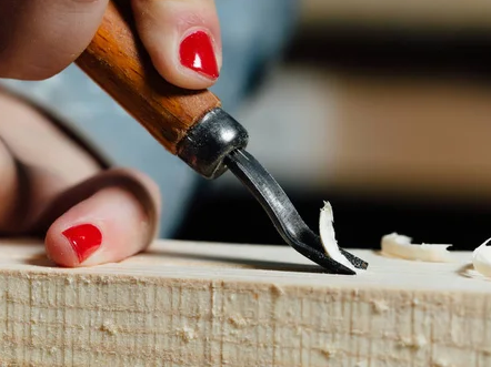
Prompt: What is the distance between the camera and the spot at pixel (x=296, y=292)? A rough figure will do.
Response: approximately 26 centimetres

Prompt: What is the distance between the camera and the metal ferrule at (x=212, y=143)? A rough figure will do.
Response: approximately 29 centimetres

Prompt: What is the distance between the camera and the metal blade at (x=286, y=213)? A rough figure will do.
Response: approximately 29 centimetres

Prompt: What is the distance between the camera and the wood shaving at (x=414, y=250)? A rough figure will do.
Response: approximately 30 centimetres

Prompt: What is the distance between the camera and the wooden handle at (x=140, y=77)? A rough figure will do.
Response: approximately 29 centimetres

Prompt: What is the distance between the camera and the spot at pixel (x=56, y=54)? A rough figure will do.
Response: approximately 29 centimetres

